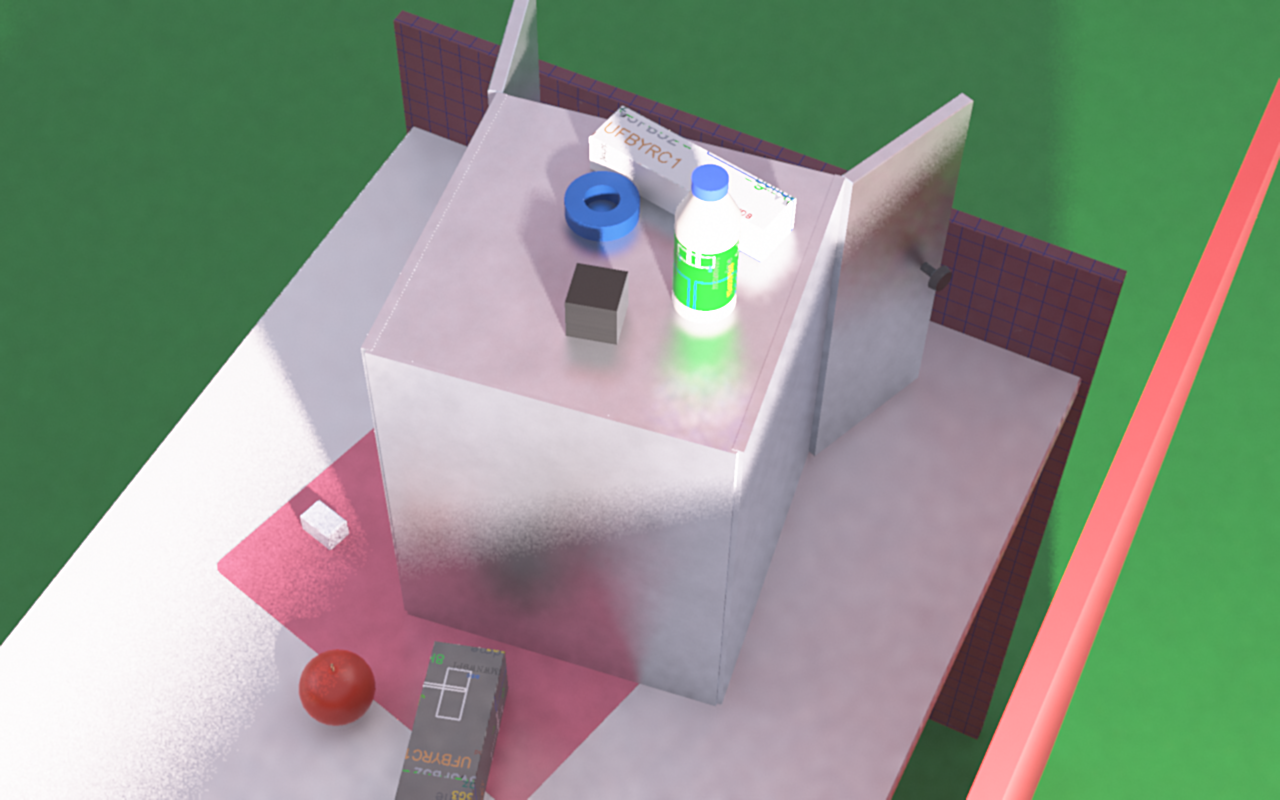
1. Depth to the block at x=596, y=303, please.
~1.62 meters
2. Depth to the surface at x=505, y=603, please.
~1.90 meters
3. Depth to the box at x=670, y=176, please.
~1.71 meters
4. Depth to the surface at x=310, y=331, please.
~2.20 meters
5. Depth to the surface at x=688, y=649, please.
~1.86 meters
